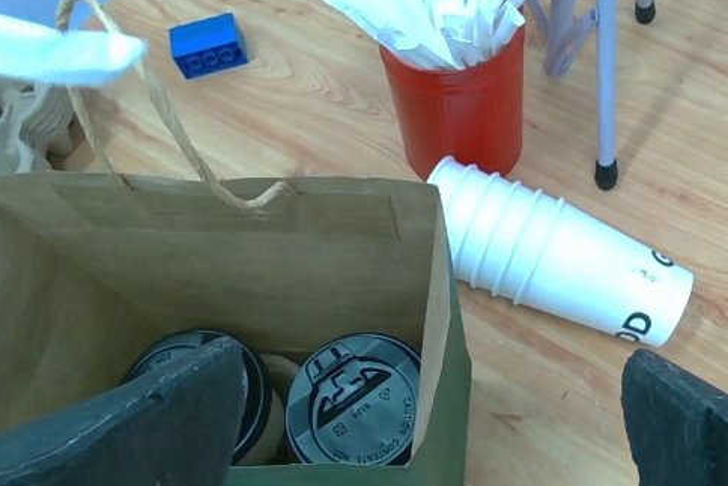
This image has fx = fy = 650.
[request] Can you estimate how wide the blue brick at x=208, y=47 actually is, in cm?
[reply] Close to 6.8 cm.
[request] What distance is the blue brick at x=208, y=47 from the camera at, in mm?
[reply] It's 610 mm away.
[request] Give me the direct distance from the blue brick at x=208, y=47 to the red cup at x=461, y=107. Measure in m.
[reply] It's about 0.297 m.
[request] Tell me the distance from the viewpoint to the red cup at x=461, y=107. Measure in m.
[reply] The depth is 0.462 m.
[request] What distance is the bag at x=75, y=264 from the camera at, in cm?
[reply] 33.5 cm from the camera.
